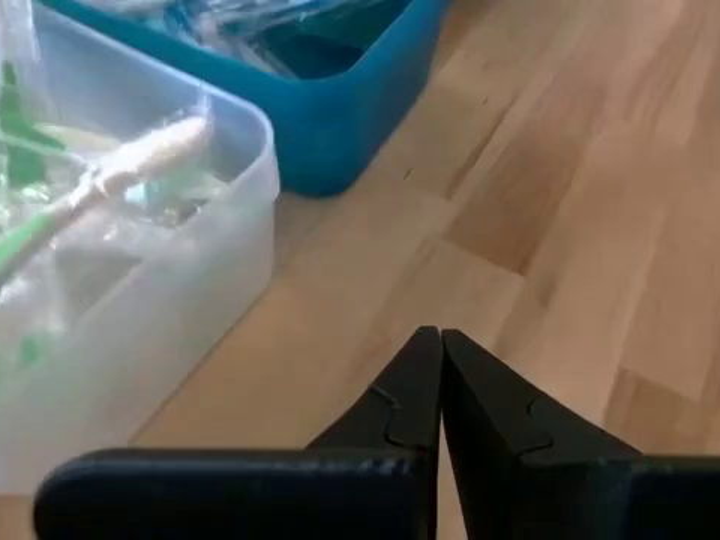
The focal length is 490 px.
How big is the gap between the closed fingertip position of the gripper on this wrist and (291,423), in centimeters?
7.4

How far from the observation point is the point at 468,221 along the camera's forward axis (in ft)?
0.686

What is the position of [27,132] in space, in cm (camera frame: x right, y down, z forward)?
(-9.9, -4.1, 15.2)

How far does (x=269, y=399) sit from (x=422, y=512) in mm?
139

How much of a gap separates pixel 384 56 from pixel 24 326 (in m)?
0.140

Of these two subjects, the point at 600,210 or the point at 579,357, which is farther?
the point at 600,210

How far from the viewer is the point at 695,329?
178 millimetres

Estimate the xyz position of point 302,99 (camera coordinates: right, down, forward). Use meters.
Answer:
(-0.018, -0.055, 0.158)

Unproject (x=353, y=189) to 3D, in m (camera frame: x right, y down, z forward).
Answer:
(-0.003, -0.036, 0.219)

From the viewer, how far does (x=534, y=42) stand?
0.284 meters

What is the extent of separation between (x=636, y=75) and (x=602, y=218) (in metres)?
0.116

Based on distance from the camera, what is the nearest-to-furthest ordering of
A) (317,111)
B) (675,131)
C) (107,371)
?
(107,371) < (317,111) < (675,131)

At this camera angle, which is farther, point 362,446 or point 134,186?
point 134,186

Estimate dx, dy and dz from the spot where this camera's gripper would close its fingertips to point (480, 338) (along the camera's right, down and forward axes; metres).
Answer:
(0.027, 0.005, 0.070)

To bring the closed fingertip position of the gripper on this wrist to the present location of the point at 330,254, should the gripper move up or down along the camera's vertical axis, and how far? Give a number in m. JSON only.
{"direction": "up", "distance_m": 0.027}

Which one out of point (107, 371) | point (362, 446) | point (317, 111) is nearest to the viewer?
point (362, 446)

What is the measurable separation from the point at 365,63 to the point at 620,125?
0.505 feet

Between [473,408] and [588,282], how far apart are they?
5.50 inches

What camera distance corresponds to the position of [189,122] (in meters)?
0.150

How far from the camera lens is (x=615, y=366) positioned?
0.560 ft

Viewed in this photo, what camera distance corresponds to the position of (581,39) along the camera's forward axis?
11.26 inches

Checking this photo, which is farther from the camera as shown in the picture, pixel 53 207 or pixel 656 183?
pixel 656 183

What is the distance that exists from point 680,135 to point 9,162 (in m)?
0.283

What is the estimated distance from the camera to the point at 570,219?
0.209 meters

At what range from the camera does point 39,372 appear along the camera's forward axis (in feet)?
0.366

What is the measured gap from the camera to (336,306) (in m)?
0.187

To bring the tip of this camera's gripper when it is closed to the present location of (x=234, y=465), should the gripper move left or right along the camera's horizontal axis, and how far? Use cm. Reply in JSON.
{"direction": "left", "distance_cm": 2.7}
